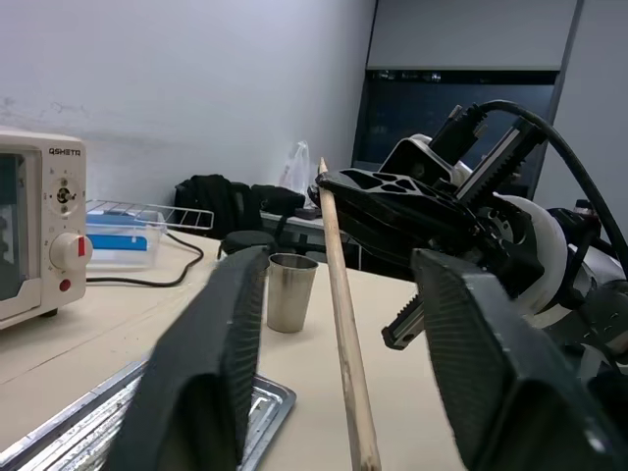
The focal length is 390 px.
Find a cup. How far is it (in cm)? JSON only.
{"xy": [290, 272], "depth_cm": 45.9}
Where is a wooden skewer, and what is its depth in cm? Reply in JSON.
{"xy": [363, 442], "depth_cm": 7.8}
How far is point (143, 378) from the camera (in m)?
0.065
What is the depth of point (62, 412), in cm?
27.3
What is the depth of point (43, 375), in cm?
31.7
